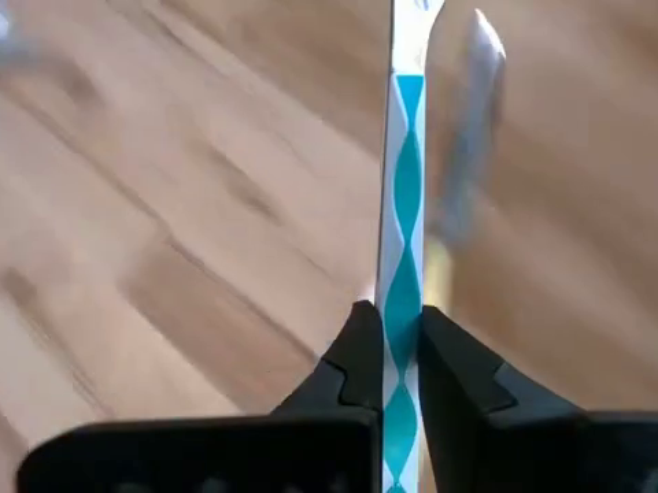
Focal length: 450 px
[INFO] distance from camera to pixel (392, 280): 9.7cm
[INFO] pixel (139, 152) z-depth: 24.9cm
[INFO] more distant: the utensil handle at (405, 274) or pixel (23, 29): pixel (23, 29)
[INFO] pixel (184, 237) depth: 23.2cm
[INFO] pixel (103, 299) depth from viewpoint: 24.1cm
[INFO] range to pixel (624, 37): 18.4cm
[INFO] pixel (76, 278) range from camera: 24.8cm
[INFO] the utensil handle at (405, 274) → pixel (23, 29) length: 31.5cm
